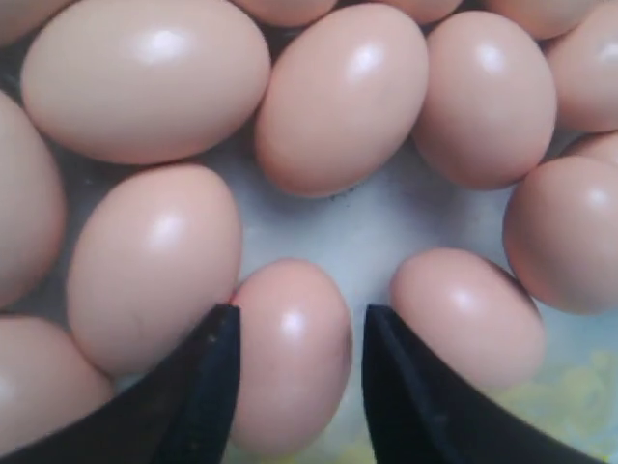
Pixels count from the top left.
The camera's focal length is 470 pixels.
quick check: the spot at pixel (96, 88) or the spot at pixel (499, 317) closer to cam? Tell me briefly.
The spot at pixel (96, 88) is closer.
I'm checking: the spot at pixel (292, 432) further than 200 millimeters from the camera?
No.
Which lies at the greater depth: the spot at pixel (416, 246) or the spot at pixel (259, 189)? Tell me briefly.
It would be the spot at pixel (416, 246).
